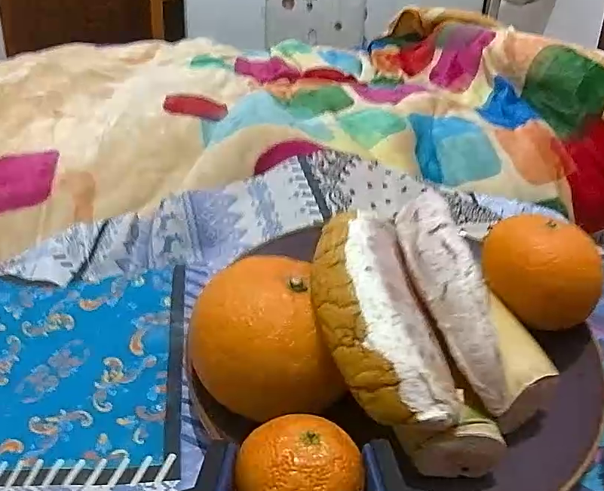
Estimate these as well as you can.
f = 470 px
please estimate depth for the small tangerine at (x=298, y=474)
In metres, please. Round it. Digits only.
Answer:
0.10
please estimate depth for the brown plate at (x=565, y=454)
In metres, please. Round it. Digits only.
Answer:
0.15
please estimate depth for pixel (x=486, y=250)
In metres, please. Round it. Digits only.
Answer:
0.21
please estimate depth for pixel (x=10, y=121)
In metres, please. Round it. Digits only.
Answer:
0.51
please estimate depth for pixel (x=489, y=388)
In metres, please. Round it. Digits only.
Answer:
0.14
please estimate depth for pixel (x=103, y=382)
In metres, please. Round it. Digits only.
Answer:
0.20
